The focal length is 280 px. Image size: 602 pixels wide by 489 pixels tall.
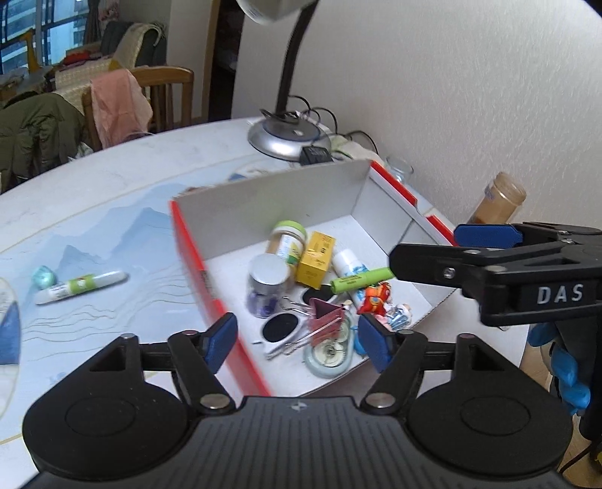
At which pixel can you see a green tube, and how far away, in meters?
(361,280), 0.318 meters

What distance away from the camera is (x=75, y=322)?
0.25 m

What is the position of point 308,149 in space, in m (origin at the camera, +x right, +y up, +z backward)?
(0.019, 0.187, -0.500)

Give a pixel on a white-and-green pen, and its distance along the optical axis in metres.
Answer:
(81, 286), 0.261 metres

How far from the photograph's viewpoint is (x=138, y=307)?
0.28m

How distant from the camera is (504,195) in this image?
1.036 ft

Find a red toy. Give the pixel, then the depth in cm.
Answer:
(376, 297), 31.5 cm

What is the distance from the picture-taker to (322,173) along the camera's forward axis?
352 mm

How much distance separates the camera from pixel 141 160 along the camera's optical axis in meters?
0.46

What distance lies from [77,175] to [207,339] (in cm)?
51.7

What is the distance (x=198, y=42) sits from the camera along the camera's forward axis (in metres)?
1.51

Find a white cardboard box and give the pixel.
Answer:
(282,211)

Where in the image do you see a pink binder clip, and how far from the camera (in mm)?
[326,318], 253 mm

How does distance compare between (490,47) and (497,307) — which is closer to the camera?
(497,307)

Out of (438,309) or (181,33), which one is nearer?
(438,309)

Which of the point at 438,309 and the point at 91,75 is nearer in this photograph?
the point at 438,309

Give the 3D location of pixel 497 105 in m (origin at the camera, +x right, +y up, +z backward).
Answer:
(0.393, 0.287, -0.396)

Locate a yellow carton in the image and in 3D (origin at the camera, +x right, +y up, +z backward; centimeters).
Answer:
[318, 260], at (2.4, -1.1, -32.8)

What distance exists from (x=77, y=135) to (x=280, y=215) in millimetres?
1025

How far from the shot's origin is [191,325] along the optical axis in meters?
0.29

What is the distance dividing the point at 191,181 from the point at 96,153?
253 millimetres

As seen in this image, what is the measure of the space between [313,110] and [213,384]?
0.71 metres

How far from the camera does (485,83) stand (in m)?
0.39
